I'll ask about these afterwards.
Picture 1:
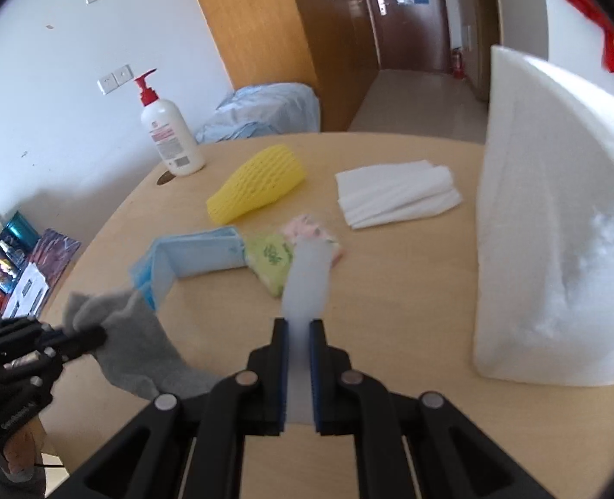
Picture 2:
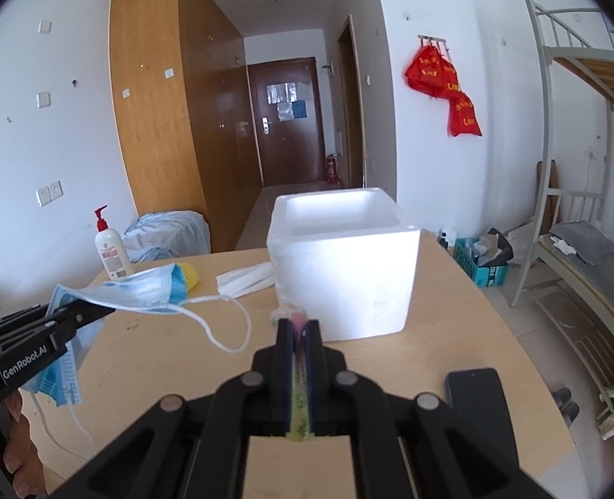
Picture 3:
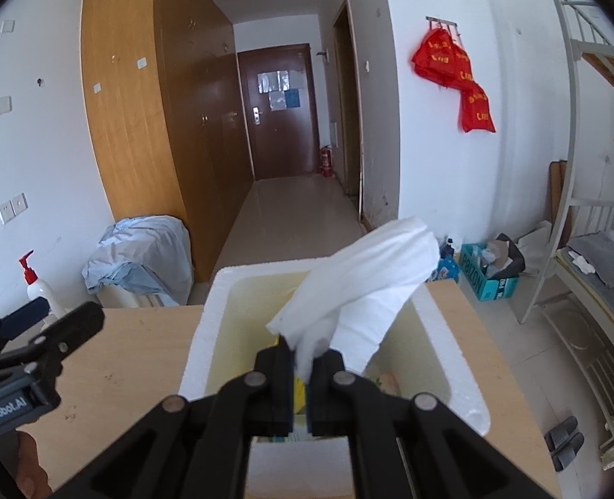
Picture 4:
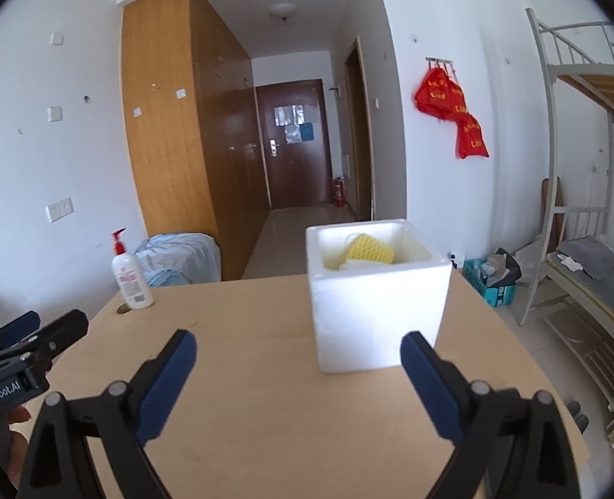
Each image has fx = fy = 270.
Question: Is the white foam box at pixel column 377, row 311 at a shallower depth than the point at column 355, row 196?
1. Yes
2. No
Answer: 1

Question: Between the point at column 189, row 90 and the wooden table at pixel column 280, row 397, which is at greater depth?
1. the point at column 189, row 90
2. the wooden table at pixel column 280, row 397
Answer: 1

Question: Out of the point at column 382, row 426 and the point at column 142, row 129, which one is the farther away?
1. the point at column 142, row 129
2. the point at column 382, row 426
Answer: 1

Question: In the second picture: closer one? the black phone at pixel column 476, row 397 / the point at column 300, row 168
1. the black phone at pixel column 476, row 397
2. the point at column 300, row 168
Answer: 1

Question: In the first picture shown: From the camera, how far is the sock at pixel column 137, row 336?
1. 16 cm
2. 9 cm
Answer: 1

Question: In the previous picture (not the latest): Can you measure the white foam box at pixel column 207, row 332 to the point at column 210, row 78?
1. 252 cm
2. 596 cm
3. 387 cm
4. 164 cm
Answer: 1

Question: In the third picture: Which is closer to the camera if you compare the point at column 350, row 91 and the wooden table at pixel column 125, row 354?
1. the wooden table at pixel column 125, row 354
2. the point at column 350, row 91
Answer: 1

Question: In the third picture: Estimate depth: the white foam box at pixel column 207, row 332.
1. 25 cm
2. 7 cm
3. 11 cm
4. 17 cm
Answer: 4

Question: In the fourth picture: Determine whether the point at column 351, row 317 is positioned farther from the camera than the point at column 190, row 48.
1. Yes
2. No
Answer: 2

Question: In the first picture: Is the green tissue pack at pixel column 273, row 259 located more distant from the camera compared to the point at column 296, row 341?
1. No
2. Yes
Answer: 2

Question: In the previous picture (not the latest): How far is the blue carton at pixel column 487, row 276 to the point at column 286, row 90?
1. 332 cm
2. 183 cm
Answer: 1

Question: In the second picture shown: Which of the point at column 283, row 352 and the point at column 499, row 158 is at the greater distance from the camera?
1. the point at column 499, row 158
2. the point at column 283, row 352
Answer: 1

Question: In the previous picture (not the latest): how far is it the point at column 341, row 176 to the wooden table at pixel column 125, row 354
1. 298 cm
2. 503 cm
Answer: 1

